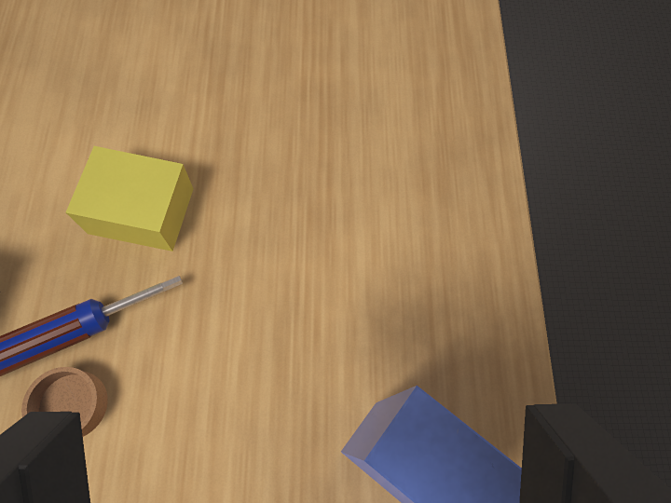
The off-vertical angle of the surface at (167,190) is 89 degrees.
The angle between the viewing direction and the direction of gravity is 21 degrees.
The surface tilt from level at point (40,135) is 0 degrees.
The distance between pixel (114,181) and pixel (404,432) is 19.6 centimeters.
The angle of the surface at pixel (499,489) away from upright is 90 degrees.
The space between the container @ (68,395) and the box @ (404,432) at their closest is 11.9 centimeters.
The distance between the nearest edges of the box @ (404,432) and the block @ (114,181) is 13.9 centimeters.
